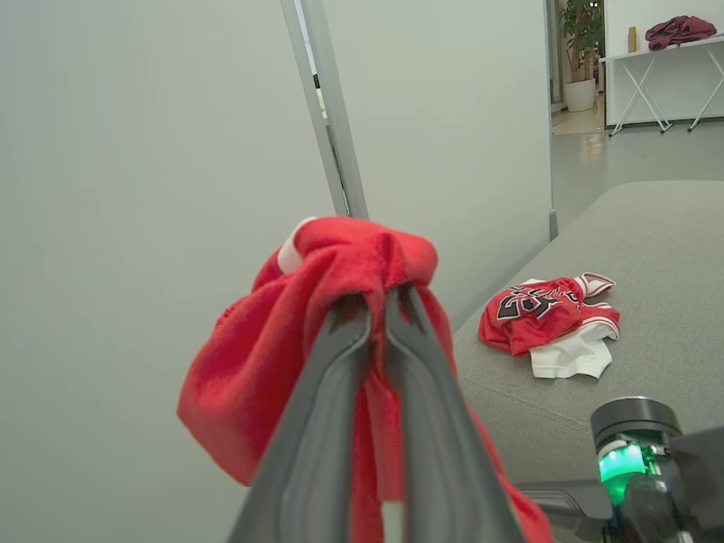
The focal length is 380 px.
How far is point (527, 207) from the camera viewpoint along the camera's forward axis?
1362mm

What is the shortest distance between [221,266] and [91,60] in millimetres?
330

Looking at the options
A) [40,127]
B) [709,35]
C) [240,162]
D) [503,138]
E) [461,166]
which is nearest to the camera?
[40,127]

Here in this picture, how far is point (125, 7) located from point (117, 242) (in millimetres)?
307

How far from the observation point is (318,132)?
71.9 centimetres

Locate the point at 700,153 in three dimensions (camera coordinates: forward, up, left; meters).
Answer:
(2.626, 0.865, -2.477)

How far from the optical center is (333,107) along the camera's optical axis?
73.1cm

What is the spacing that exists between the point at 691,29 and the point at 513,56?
3197 mm

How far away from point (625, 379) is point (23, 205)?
0.80 m

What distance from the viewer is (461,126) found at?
1.02 metres

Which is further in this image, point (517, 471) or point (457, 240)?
point (457, 240)

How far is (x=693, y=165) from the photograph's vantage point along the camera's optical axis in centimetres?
238.3

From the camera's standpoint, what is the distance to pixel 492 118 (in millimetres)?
1116

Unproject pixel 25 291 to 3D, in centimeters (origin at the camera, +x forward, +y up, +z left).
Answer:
(45.8, -2.5, 41.4)

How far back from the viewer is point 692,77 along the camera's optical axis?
3109 mm

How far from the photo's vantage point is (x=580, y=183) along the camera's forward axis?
2.62 m

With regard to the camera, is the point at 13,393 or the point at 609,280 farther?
the point at 609,280

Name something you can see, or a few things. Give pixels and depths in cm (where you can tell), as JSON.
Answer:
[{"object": "table", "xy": [661, 52], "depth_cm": 316.2}, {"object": "red cloth", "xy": [256, 363]}]
